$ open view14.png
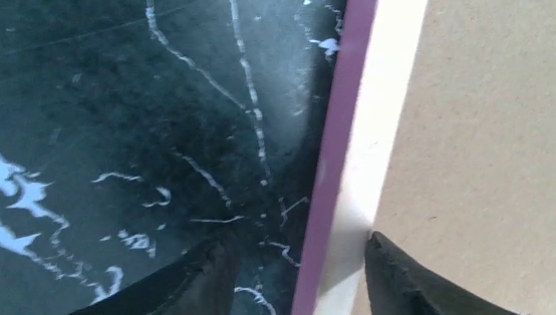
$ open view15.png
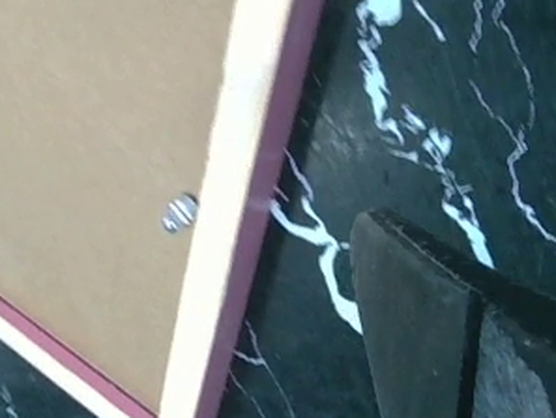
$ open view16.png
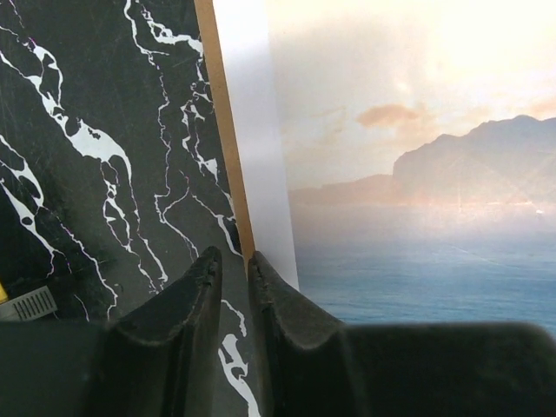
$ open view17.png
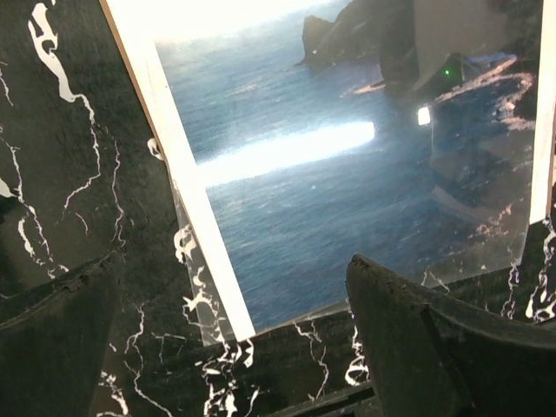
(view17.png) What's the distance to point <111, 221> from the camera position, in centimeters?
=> About 24.4 centimetres from the camera.
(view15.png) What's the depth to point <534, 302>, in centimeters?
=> Approximately 10.3 centimetres.
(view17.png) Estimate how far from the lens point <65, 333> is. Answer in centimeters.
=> It's 9.4 centimetres away.
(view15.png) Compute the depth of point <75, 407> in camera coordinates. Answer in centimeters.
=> Roughly 40.0 centimetres.
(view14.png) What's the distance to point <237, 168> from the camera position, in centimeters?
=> Depth: 14.4 centimetres.
